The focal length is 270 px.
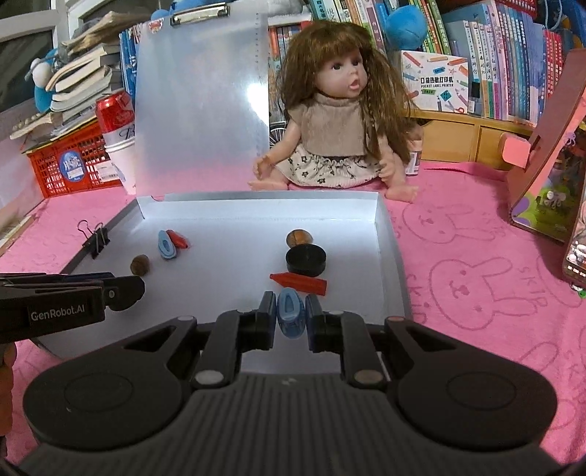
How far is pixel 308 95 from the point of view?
318mm

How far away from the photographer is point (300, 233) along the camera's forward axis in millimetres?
250

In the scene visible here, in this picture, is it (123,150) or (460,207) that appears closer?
(460,207)

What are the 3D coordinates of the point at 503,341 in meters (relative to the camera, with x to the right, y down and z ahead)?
(0.159, 0.080, 0.146)

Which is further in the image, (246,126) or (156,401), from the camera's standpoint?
(246,126)

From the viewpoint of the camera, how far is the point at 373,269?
0.735ft

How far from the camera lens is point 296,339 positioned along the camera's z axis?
176 millimetres

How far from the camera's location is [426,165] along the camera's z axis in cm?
39.2

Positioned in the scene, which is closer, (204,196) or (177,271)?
(177,271)

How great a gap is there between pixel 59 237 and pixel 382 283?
474 mm

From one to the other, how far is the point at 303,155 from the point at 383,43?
0.247 metres

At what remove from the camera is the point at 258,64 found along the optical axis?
0.349 metres

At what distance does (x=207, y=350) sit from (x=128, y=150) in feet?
1.414

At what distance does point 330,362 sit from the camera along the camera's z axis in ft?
0.525

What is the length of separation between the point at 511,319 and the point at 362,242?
157mm

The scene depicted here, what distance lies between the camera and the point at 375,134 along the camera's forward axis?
1.040 ft

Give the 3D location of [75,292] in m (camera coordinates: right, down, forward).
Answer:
(-0.105, 0.029, 0.101)

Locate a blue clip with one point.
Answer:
(290, 315)
